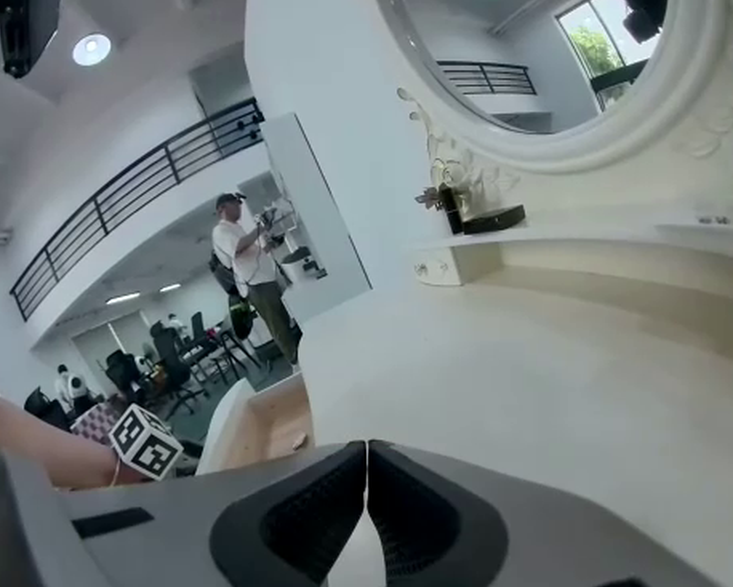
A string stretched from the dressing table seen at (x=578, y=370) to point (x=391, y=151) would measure 70.2 centimetres.
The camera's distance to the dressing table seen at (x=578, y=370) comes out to 14.5 centimetres.
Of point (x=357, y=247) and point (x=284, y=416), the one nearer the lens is point (x=284, y=416).
